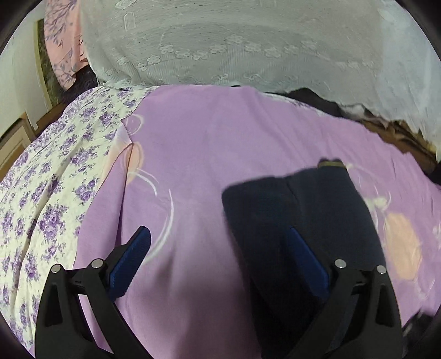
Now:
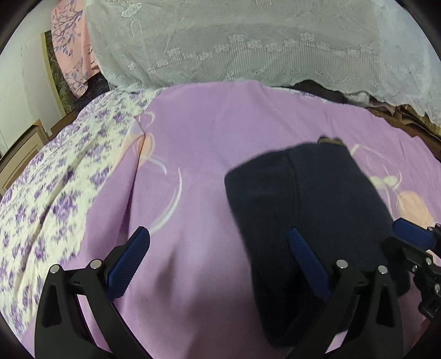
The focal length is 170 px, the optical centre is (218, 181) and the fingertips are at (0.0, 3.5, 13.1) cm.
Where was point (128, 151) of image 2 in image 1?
[115, 164]
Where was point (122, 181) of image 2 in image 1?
[110, 200]
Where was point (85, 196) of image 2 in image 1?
[71, 213]
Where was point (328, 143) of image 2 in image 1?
[329, 166]
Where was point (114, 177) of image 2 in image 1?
[102, 193]
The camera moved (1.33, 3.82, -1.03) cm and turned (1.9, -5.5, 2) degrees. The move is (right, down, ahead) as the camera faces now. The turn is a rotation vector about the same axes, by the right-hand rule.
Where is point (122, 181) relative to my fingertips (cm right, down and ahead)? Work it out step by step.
In image 1: (110, 200)
Lens distortion: too large to triangulate
Depth by eye ≈ 21.4 cm
Right of the camera ≈ -13.6 cm
Down from the camera ≈ 0.1 cm
From the fingertips = (right, down, depth) - fingertips = (-13.6, 0.1, 21.4) - (0.0, 3.5, 13.1) = (-13.6, -3.4, 8.3) cm
Would closing now pinch that exact spot? no
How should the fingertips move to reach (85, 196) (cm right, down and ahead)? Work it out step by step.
In image 1: (71, 213)
Lens distortion: too large to triangulate
Depth by eye ≈ 22.0 cm
Right of the camera ≈ -22.6 cm
Down from the camera ≈ 2.6 cm
From the fingertips = (right, down, depth) - fingertips = (-22.6, 2.6, 22.0) - (0.0, 3.5, 13.1) = (-22.6, -0.9, 8.9) cm
Would closing now pinch that exact spot? no
